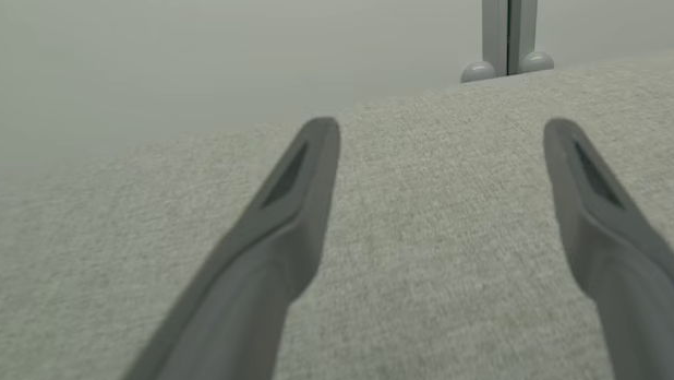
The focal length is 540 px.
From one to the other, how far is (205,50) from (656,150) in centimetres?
42.4

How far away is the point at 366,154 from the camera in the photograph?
0.21m

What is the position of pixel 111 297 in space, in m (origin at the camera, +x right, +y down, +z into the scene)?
(-0.060, 0.028, 0.169)

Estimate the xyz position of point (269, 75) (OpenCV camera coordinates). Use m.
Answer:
(-0.064, -0.110, 0.530)

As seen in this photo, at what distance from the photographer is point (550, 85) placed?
241 mm

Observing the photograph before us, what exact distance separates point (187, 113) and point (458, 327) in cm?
45.8

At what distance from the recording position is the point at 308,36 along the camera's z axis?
51.0 cm

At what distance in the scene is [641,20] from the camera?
0.53m

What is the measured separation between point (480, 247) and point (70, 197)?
0.514 feet

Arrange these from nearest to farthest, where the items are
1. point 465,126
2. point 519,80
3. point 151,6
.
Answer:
point 465,126 → point 519,80 → point 151,6

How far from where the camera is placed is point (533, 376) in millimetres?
119

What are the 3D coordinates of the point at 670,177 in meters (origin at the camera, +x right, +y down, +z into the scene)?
(0.111, -0.002, 0.163)

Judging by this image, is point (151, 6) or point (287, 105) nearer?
point (151, 6)

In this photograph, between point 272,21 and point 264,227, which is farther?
point 272,21

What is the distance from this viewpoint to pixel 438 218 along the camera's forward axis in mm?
170

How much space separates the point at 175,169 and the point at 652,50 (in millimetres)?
556

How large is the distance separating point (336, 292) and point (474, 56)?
44.1 cm

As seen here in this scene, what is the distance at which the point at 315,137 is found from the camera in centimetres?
10.0

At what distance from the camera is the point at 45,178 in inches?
9.69

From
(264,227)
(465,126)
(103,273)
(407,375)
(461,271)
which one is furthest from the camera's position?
(465,126)

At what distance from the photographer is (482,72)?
54.0 centimetres

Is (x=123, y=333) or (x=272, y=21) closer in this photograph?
(x=123, y=333)

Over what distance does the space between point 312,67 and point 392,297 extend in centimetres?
41.2
